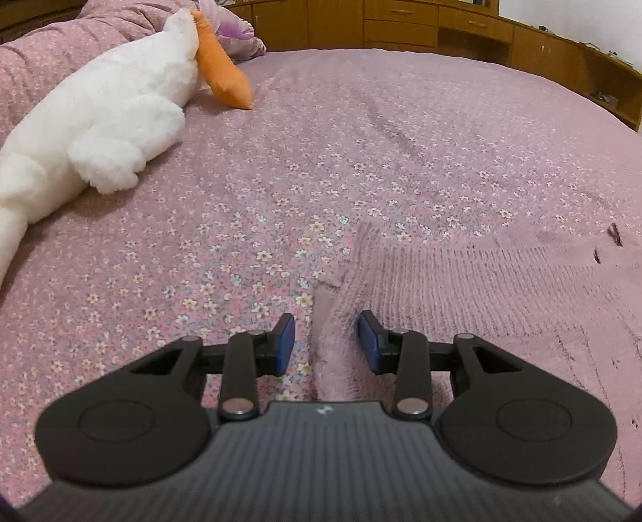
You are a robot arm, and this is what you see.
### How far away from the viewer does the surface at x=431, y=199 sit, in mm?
About 267 mm from the camera.

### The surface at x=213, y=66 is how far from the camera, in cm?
About 47.4 cm.

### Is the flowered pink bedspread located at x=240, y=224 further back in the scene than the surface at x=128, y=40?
No

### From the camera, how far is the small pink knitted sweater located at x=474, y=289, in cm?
16.8 cm or so.

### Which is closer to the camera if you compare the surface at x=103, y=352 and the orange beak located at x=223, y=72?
The surface at x=103, y=352 is in front.

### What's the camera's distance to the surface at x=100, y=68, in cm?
Depth: 28.5 cm.

